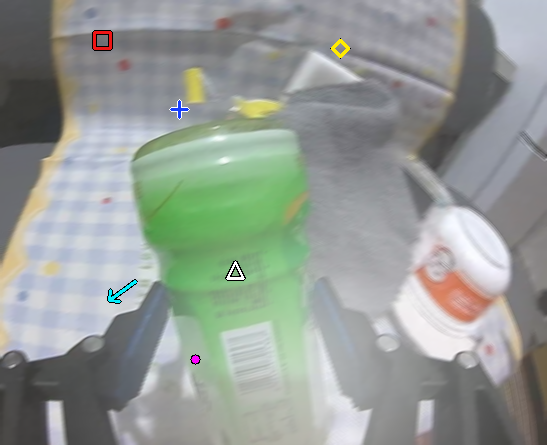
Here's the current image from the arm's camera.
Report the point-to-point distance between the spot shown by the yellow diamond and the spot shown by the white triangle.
about 33.1 cm
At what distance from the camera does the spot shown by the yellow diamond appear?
about 30.7 cm
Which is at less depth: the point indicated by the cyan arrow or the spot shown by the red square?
the point indicated by the cyan arrow
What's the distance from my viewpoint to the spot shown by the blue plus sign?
about 34.7 cm
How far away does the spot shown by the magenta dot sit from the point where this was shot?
about 9.8 cm
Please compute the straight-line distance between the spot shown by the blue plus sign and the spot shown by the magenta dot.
about 33.2 cm
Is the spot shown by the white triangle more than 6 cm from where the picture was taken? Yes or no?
yes
